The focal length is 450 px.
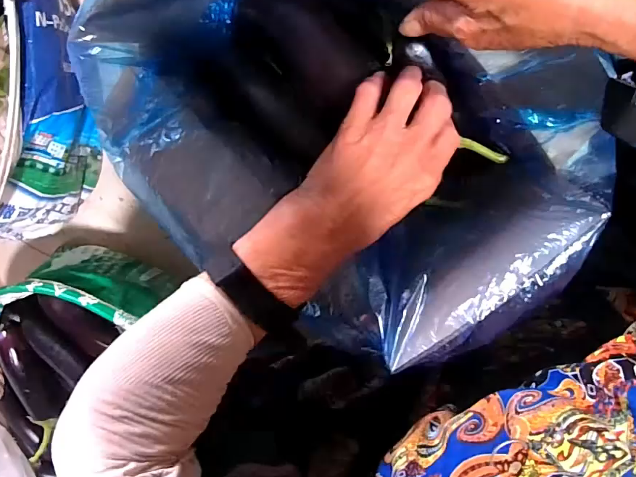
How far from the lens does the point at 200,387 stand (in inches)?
9.62

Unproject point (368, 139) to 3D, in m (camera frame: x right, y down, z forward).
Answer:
(0.033, -0.064, 0.285)

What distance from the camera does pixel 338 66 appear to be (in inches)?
13.67

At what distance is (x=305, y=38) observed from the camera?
34.7cm

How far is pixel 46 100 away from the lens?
1.506 feet

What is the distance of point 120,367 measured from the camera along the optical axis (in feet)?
0.752

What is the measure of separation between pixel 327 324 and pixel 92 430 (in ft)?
0.605

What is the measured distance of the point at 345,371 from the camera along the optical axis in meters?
0.379

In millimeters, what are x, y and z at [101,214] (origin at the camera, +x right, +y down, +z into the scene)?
(-393, -36, 743)

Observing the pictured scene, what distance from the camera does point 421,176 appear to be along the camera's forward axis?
0.293m

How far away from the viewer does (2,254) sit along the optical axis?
0.804 metres

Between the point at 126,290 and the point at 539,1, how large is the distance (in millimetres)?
541

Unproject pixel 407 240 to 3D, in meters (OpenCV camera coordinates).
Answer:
(0.071, 0.002, 0.352)

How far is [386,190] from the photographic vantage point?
0.945 ft
